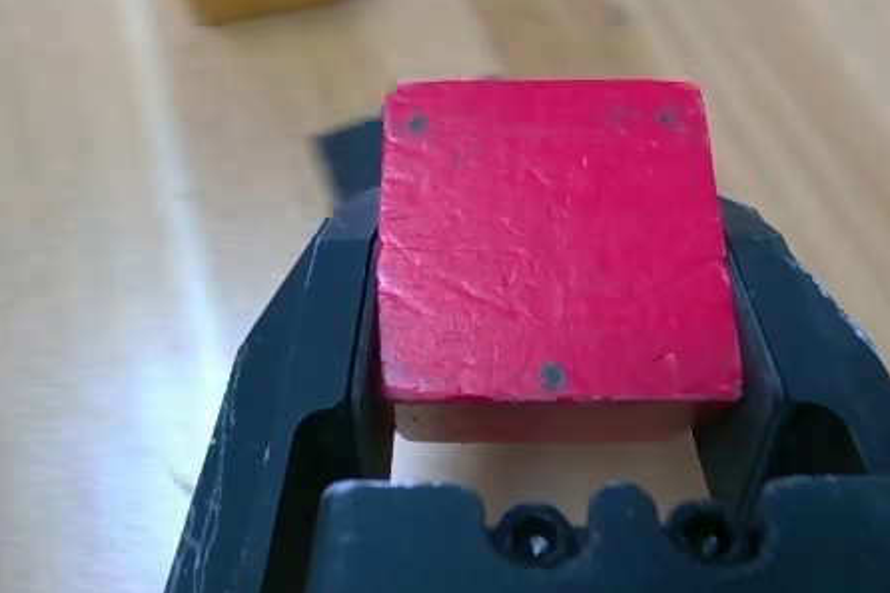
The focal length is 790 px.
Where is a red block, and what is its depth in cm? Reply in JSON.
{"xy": [563, 248], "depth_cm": 9.0}
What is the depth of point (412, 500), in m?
0.06
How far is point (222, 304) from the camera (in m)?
0.17
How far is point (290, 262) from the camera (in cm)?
17.2
